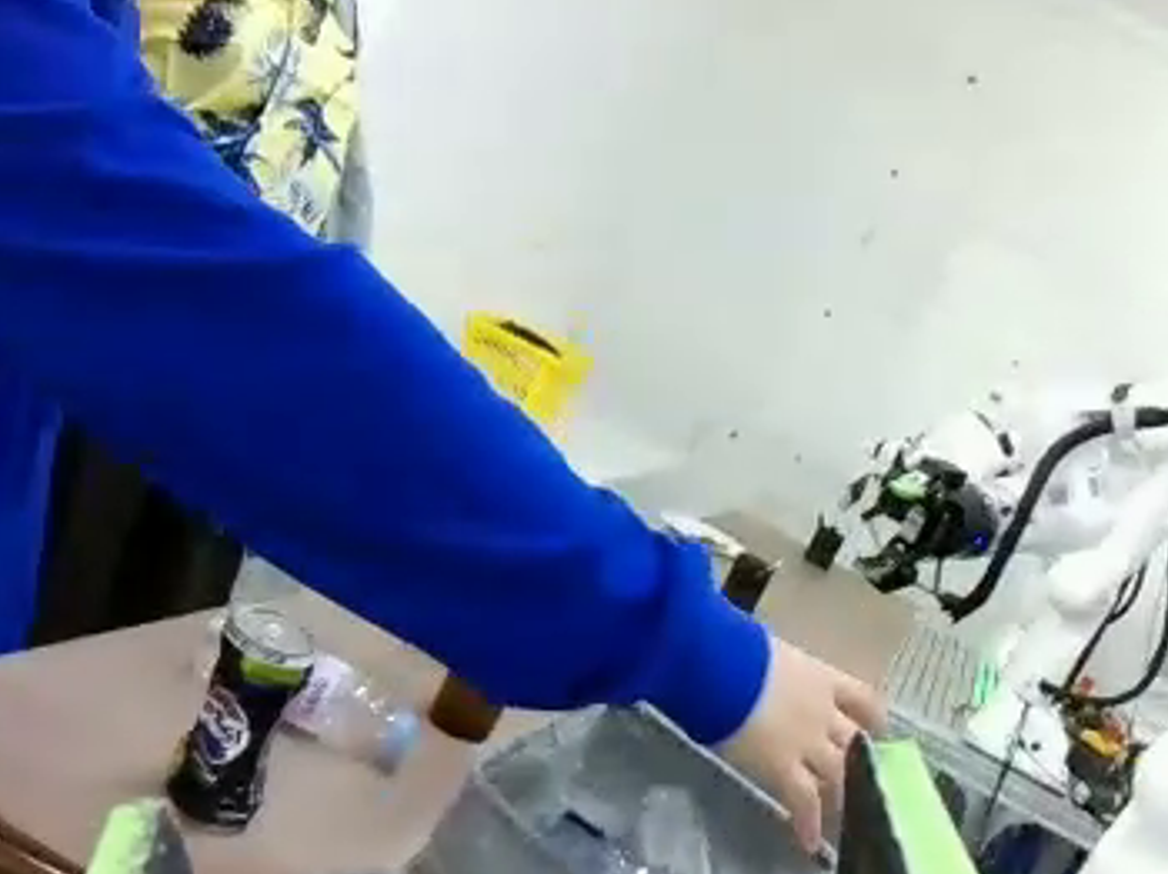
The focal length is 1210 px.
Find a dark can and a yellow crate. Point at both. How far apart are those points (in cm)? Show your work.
Dark can: at (265, 662), depth ~ 66.9 cm
Yellow crate: at (552, 378), depth ~ 257.7 cm
Difference in the image plane ~ 44.3 cm
Depth difference = 257.7 - 66.9 = 190.8 cm
Straight-line distance = sqrt(difference in the image plane**2 + depth difference**2) = sqrt(44.3**2 + 190.8**2) = 195.9 cm
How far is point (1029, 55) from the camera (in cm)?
320.6
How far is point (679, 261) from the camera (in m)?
3.658
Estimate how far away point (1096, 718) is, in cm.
219.4
